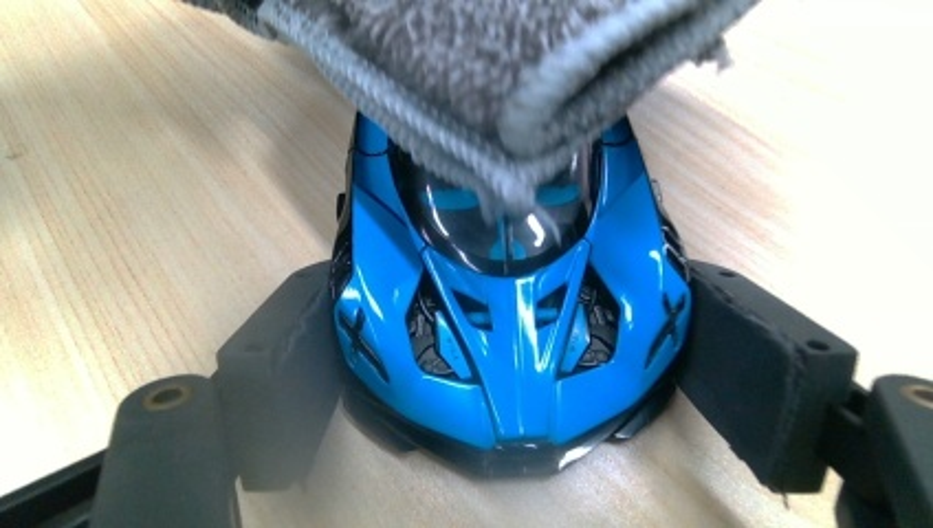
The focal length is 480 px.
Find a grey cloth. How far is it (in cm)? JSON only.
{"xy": [494, 82], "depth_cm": 6.8}
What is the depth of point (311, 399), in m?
0.072
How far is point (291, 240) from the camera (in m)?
0.122
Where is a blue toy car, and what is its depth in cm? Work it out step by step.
Position in the image: (509, 317)
Opposite edges: (332, 293), (689, 299)
Apparent span = √((689 − 332)² + (299 − 293)²) = 357 px
Real span ≈ 5.7 cm
Depth = focal length × real span ÷ apparent span = 480 × 5.7 ÷ 357 = 7.7 cm
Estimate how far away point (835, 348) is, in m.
0.061
